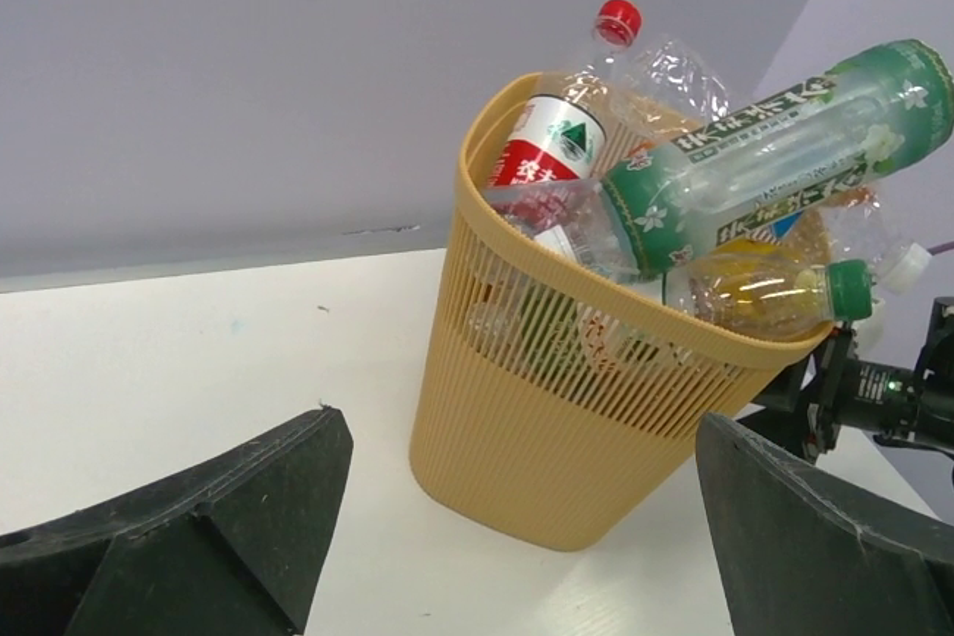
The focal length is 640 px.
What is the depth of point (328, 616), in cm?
46.0
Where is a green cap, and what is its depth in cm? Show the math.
Pixel: (849, 279)
Opposite edges: (845, 262), (856, 320)
Span in pixels = sqrt((856 - 845)^2 + (320 - 262)^2) = 59 px
Real span: about 3.4 cm
Depth = focal length * real span / span in pixels = 640 * 3.4 / 59 = 36.9 cm
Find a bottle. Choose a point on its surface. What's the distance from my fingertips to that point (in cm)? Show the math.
Where the fingertips would meet: pixel (519, 423), depth: about 14.9 cm
Bottle: pixel (857, 121), depth: about 33.1 cm
Ahead = object depth - fingertip depth = 33.1 - 14.9 = 18.2 cm
Right of the fingertips: about 17.1 cm
Down from the fingertips: about -13.8 cm
Straight-line distance = sqrt(ahead^2 + right^2 + down^2) = sqrt(18.2^2 + 17.1^2 + (-13.8)^2) = 28.5 cm
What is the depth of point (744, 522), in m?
0.11
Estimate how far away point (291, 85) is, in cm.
57.1
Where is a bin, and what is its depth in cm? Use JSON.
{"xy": [568, 395], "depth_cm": 39.3}
